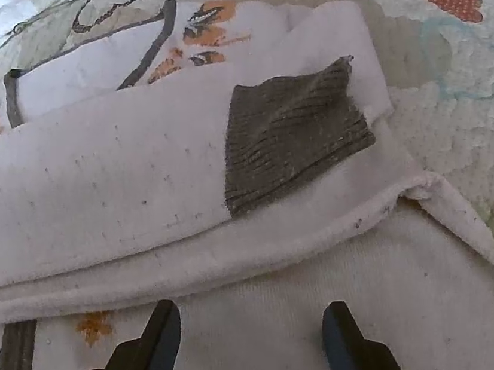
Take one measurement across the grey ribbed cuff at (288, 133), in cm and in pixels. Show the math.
Physical size ≈ 6.5 cm
Edge pixels: (225, 155), (360, 110)
Size in the image = √((360 − 225)² + (155 − 110)²) = 142 px
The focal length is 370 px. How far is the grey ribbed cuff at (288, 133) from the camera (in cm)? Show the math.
Depth = focal length × physical size ÷ size in the image = 370 × 6.5 ÷ 142 = 16.9 cm
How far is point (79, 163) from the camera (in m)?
0.184
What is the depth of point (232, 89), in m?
0.199
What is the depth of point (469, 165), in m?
0.164
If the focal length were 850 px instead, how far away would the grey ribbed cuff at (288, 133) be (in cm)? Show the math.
Depth = focal length × physical size ÷ size in the image = 850 × 6.5 ÷ 142 = 38.9 cm
